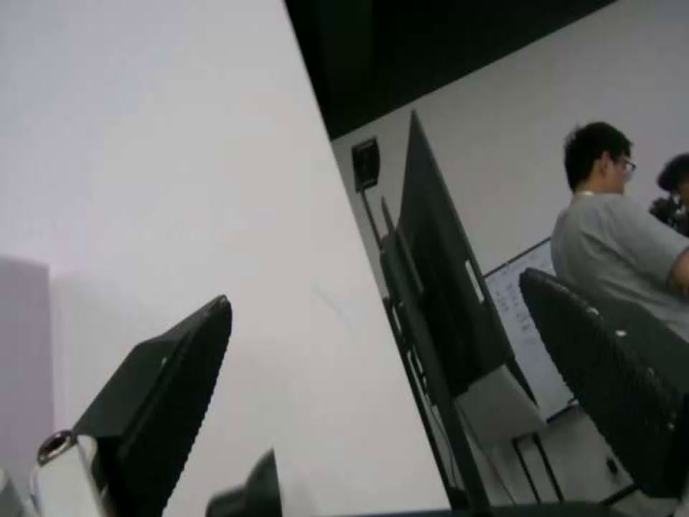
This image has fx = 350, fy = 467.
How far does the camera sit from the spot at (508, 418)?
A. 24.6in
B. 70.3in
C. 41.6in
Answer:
B
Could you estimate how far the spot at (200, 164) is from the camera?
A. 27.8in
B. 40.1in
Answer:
B
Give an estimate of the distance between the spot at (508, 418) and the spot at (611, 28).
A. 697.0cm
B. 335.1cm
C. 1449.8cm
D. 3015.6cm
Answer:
B
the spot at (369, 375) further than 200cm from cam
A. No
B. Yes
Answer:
A
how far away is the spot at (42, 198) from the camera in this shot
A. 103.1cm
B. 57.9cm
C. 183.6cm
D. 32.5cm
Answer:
A
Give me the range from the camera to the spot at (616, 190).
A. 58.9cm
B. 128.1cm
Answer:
B
